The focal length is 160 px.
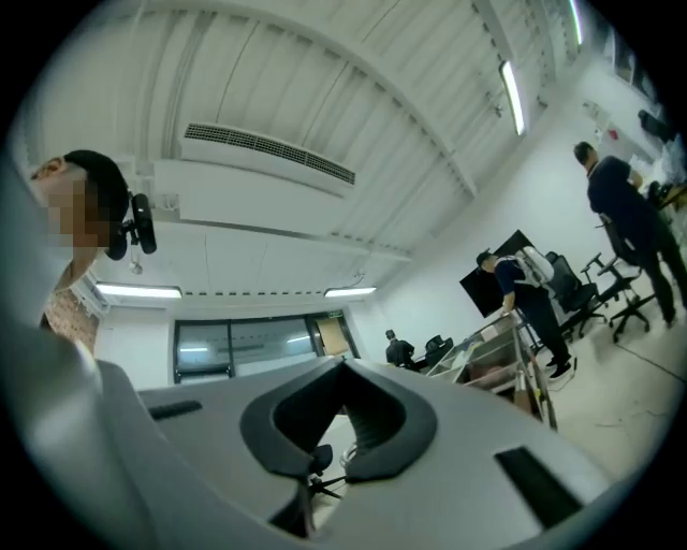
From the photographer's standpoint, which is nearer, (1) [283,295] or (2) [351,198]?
(2) [351,198]

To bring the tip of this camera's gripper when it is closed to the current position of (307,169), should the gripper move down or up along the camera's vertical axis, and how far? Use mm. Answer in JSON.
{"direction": "up", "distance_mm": 858}

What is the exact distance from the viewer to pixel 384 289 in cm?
396.1

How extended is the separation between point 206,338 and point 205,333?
0.104m

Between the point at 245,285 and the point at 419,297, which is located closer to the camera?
the point at 245,285

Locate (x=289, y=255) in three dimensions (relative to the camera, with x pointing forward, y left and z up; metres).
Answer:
(2.300, 0.778, 0.265)

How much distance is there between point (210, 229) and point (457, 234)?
12.426 ft

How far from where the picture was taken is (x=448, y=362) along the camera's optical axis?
756 mm

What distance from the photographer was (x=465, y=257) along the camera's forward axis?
2.591m

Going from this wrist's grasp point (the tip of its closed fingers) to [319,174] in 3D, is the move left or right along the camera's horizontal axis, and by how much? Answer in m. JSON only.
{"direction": "left", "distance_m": 0.177}

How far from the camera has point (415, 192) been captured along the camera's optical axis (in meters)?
2.102

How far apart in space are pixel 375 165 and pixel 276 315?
3121 mm

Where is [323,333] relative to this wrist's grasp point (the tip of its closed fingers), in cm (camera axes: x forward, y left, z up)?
(336.9, 41.1, -129.6)

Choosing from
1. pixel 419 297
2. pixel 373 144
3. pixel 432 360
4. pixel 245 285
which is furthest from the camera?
pixel 419 297

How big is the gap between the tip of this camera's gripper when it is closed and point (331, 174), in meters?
1.415

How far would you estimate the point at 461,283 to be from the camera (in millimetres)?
2239

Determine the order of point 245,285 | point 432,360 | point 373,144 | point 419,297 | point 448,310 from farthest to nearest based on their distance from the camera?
point 419,297
point 448,310
point 245,285
point 432,360
point 373,144

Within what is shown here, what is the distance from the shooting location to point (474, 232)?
2.440 m

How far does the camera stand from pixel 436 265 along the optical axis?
118.96 inches

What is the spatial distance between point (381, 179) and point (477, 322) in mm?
2883

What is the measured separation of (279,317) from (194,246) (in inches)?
86.18

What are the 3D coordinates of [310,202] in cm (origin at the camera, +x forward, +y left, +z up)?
(139.4, 28.8, 64.6)

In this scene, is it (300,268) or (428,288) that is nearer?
(300,268)

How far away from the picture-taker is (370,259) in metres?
3.116

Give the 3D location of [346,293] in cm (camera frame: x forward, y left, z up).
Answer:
(289.9, -6.9, -37.2)

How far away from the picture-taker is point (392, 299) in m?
3.785

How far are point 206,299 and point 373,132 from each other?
327.3 centimetres
